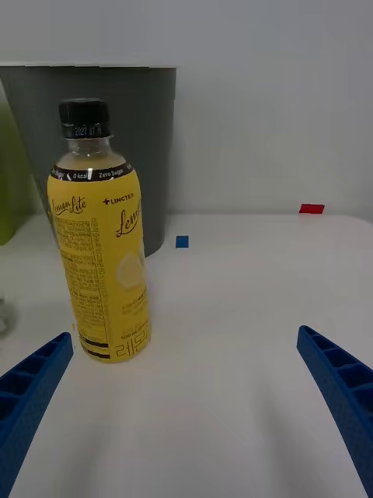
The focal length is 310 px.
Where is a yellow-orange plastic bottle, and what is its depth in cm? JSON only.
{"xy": [100, 241], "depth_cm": 20.4}
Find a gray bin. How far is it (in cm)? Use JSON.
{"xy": [140, 117], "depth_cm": 31.4}
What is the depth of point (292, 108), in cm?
46.0
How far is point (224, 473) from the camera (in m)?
0.195
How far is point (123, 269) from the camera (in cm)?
22.2
